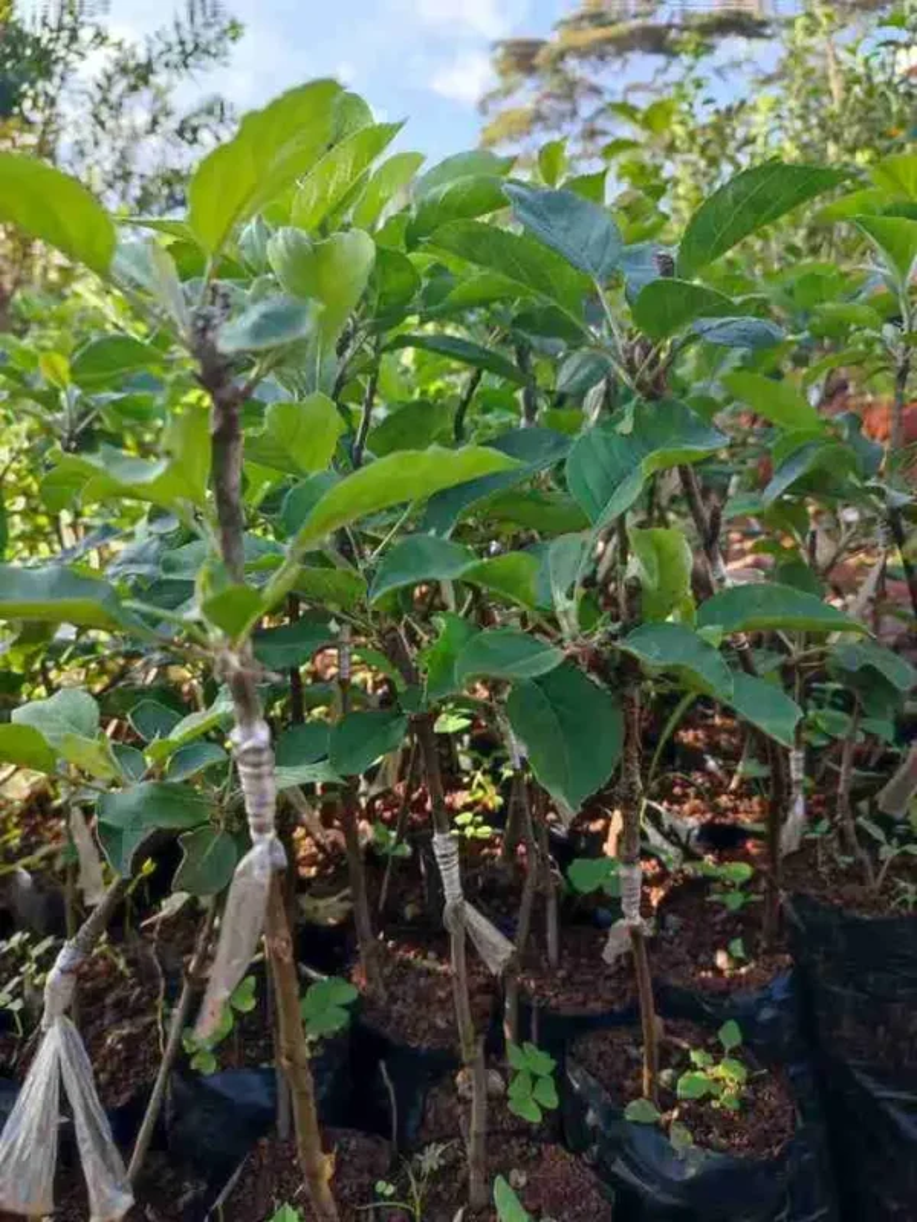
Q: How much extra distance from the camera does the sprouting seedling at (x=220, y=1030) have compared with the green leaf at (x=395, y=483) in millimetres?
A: about 261 mm
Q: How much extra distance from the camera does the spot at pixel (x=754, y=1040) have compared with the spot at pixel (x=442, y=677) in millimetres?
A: about 235 mm
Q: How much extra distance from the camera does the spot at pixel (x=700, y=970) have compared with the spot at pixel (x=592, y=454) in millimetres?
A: about 252 mm
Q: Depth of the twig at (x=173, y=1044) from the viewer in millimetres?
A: about 805 mm
